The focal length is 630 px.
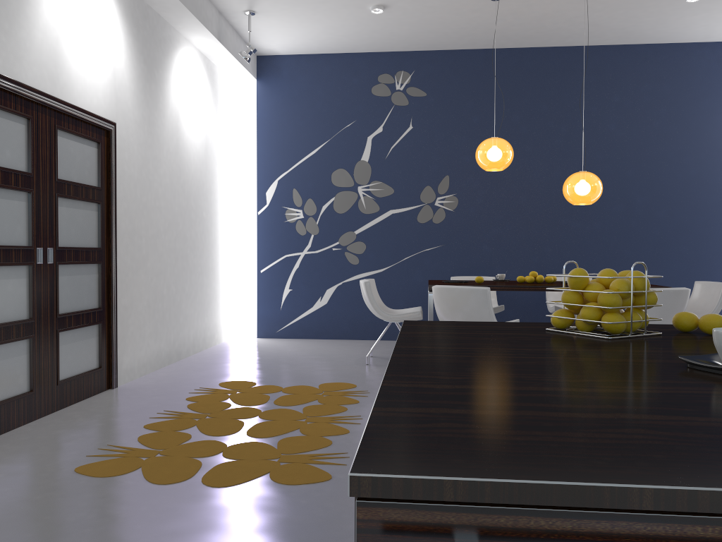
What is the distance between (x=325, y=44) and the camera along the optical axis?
287 inches

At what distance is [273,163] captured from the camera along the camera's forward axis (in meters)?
7.74

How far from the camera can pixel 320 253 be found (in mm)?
7704

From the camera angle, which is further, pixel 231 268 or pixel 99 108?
pixel 231 268

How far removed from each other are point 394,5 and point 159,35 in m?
2.27

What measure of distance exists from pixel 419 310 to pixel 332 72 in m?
3.27

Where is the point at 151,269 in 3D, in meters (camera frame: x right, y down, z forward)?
(-1.85, -0.01, 5.50)

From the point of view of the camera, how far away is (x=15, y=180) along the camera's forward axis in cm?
371

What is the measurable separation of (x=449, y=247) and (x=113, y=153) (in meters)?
4.08

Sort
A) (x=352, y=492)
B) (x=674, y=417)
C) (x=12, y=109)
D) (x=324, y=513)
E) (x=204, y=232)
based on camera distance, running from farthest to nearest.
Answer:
(x=204, y=232), (x=12, y=109), (x=324, y=513), (x=674, y=417), (x=352, y=492)

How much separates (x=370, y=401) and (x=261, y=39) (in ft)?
15.2

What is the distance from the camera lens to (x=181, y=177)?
616 centimetres

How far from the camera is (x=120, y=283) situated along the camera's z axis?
4942 millimetres

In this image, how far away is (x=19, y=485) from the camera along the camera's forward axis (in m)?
2.81

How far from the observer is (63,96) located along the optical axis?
4155mm

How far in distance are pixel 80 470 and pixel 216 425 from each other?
0.93m

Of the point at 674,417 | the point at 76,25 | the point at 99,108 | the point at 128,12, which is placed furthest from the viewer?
the point at 128,12

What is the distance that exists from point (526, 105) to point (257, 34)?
3212mm

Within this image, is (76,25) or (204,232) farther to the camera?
(204,232)

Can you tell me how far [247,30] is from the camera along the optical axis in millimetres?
6868

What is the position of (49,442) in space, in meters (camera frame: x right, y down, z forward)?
(-1.72, 0.95, 3.45)

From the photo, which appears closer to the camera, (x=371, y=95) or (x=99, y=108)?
(x=99, y=108)

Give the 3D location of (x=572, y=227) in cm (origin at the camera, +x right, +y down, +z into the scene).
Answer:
(250, -51, 738)
